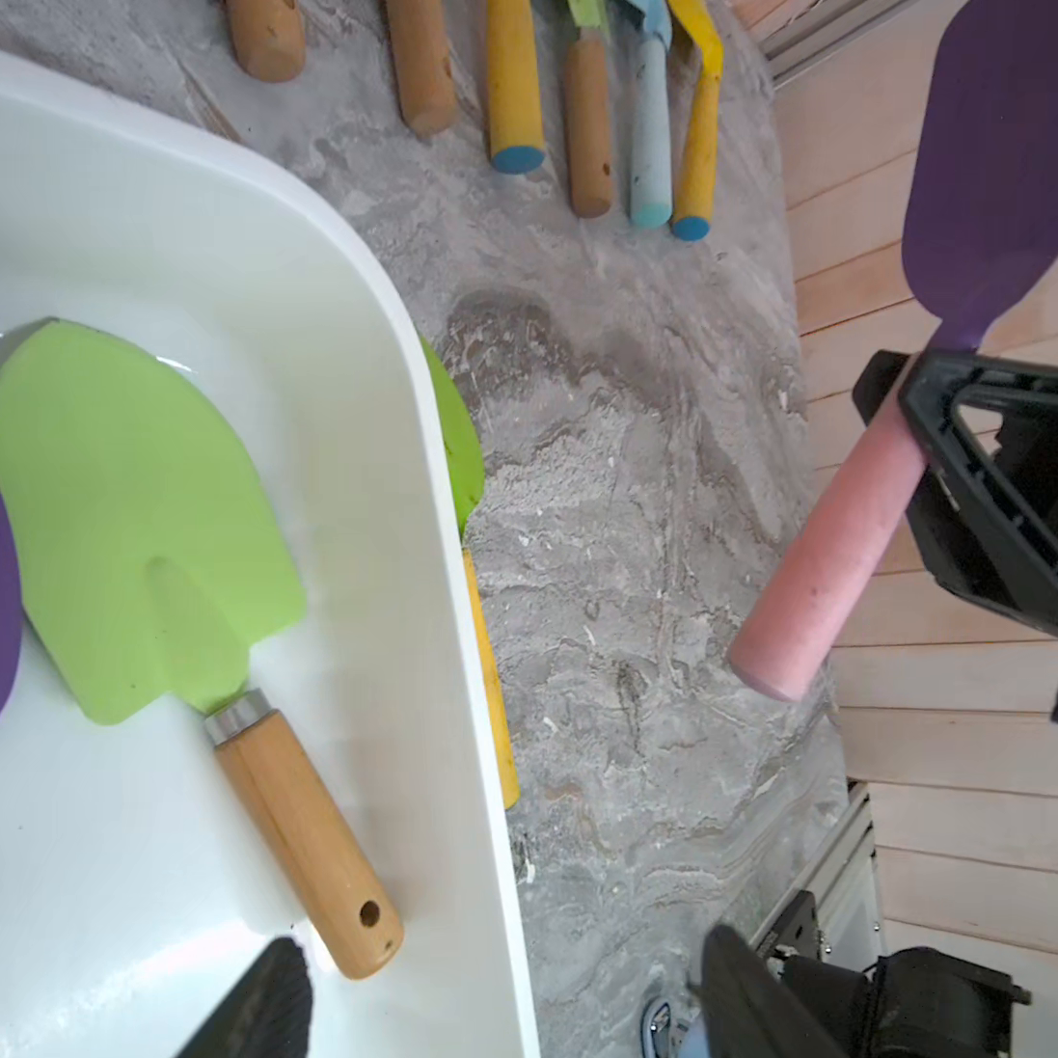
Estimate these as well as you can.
With scissors working up from the picture's bottom, which of the pink handle @ (x=866, y=484) or the wooden handle @ (x=287, y=801) do they reach first?
Answer: the wooden handle
If someone who confuses left with right were asked to point at the object on the left here, which would they point at, the pink handle @ (x=866, y=484) or the wooden handle @ (x=287, y=801)?
Answer: the pink handle
Scanning the image from right to left, is the pink handle @ (x=866, y=484) passed before the shovel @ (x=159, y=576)?
Answer: yes
Cutting away the image from the top down, is the wooden handle @ (x=287, y=801) gone before the shovel?
Answer: no
